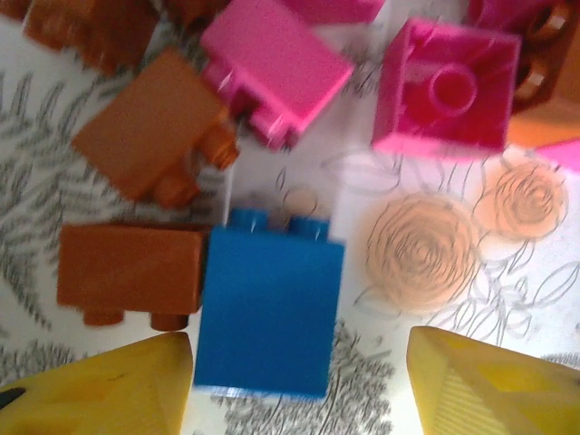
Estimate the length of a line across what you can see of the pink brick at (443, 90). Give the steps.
Actual span ≈ 3.5 cm
Edges: (381, 82), (511, 100)
Apparent span = √((511 - 381)² + (100 - 82)²) = 131 px
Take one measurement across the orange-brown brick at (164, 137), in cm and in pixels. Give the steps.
Actual span ≈ 3.0 cm
Edges: (115, 185), (212, 93)
Apparent span = √((212 - 115)² + (185 - 93)²) = 134 px
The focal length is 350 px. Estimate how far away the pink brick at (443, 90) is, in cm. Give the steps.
Distance from the camera = focal length × actual span / apparent span = 350 × 3.5 / 131 = 9.4 cm
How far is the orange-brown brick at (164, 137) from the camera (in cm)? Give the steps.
Distance from the camera = focal length × actual span / apparent span = 350 × 3.0 / 134 = 7.8 cm
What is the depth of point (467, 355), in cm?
7.3
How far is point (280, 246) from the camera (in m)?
0.082
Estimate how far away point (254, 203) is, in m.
0.113
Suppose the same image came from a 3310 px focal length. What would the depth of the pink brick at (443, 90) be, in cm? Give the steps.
Distance from the camera = focal length × actual span / apparent span = 3310 × 3.5 / 131 = 88.4 cm
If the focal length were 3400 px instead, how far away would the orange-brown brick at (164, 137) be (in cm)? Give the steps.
Distance from the camera = focal length × actual span / apparent span = 3400 × 3.0 / 134 = 76.1 cm
